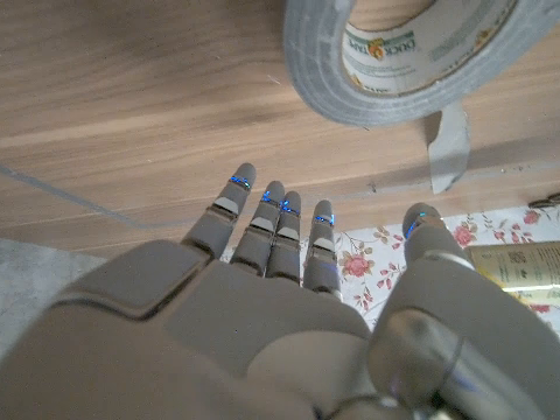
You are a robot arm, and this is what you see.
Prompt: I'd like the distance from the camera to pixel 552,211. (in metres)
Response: 0.640 m.

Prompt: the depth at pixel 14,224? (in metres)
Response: 0.424 m.

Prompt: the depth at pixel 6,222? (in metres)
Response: 0.411 m.

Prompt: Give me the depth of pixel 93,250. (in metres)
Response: 0.612 m.

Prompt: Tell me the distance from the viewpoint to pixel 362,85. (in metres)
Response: 0.151 m.

